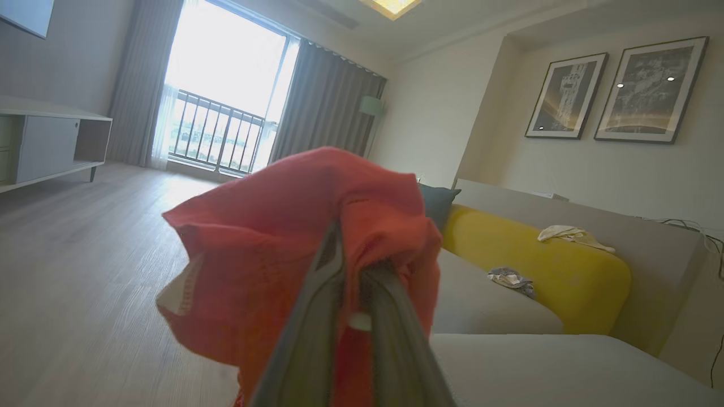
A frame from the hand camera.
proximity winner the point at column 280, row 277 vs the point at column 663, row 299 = point at column 280, row 277
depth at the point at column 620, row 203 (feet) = 5
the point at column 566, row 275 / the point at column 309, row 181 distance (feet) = 5
